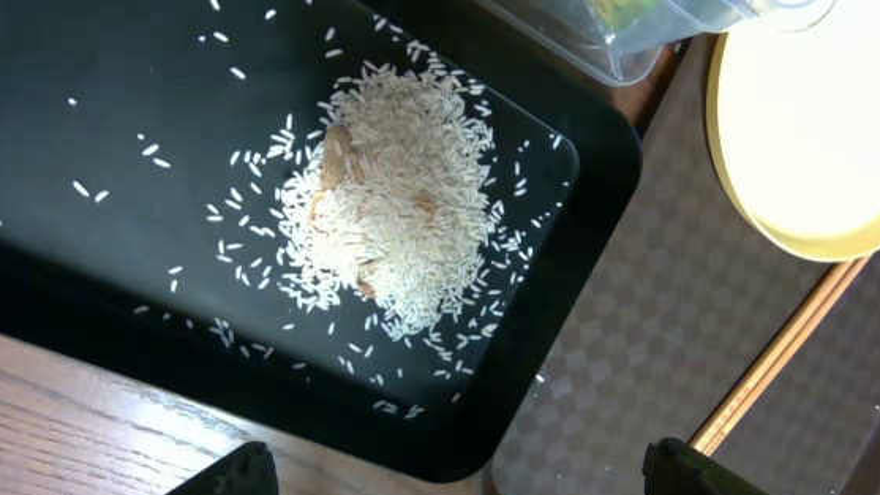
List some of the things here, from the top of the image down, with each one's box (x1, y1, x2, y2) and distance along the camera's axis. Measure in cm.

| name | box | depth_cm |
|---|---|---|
| white rice pile | [281, 65, 498, 340] | 24.8 |
| wooden chopstick | [690, 256, 869, 455] | 32.1 |

